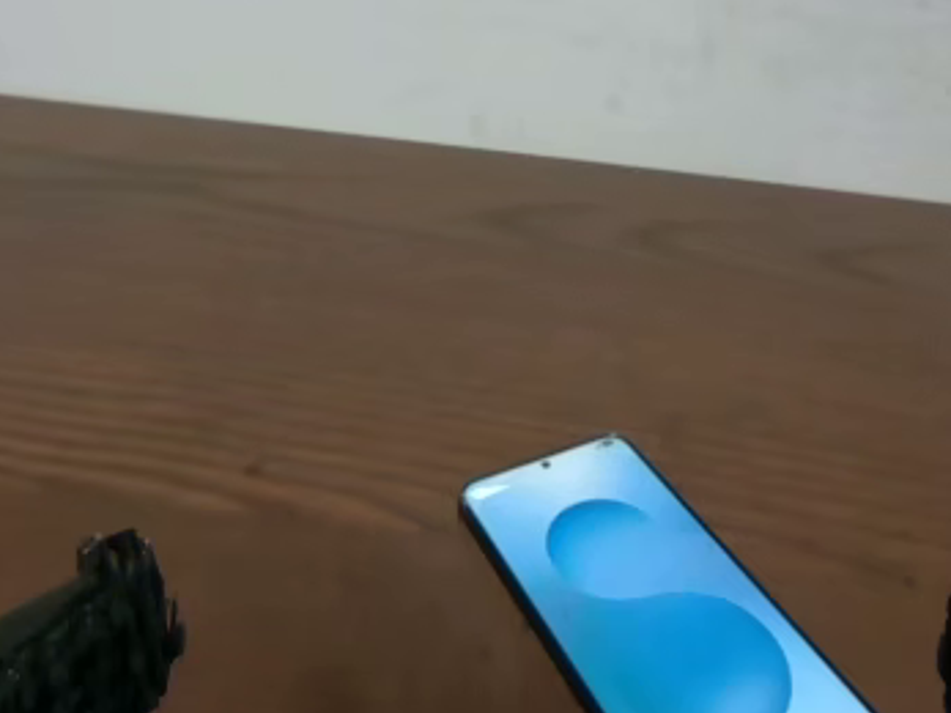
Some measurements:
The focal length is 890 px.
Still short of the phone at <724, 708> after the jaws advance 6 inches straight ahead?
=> No
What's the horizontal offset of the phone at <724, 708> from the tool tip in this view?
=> That's 0.051 metres to the right.
